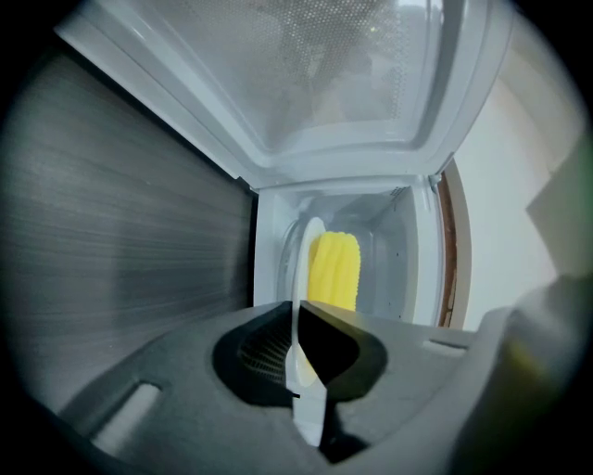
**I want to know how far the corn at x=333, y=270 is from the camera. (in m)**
0.128 m

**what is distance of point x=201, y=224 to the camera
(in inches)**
5.0 in

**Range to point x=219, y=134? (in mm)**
96 mm

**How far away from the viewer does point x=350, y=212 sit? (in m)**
0.338 m

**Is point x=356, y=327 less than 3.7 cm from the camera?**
No

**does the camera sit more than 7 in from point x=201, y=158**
No

